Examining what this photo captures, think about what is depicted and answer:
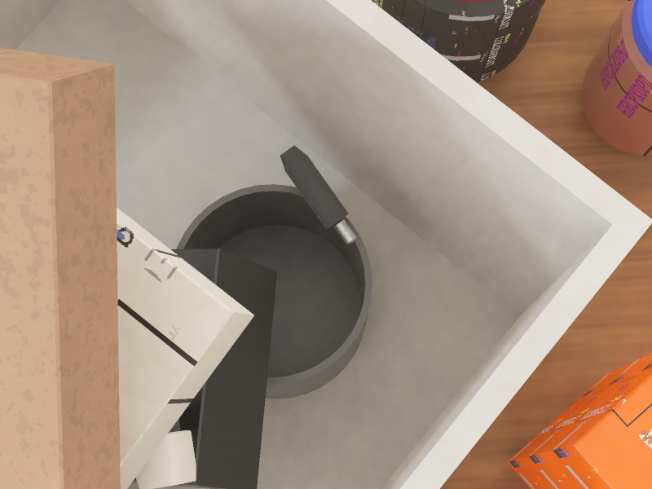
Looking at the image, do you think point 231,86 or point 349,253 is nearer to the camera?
point 349,253

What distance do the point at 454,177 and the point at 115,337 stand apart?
0.576 feet

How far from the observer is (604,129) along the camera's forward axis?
65.7 centimetres

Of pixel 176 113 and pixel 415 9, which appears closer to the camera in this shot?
pixel 415 9

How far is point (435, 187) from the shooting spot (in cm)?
56.0

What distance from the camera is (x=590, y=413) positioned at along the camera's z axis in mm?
527

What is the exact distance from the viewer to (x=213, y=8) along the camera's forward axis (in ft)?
1.88

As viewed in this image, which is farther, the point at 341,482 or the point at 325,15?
the point at 341,482

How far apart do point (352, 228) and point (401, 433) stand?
11.6 centimetres

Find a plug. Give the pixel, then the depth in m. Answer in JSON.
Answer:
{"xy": [316, 192], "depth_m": 0.573}

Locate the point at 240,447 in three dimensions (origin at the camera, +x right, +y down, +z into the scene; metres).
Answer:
(-0.033, 0.080, 0.527)

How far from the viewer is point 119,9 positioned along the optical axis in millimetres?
685

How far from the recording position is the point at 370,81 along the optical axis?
1.637ft

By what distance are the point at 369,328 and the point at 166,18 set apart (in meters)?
0.18

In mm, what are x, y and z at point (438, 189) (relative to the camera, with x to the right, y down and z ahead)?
(47, -23, 561)

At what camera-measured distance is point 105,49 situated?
0.68m

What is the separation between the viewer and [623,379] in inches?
21.58

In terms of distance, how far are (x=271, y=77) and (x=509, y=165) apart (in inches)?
6.68
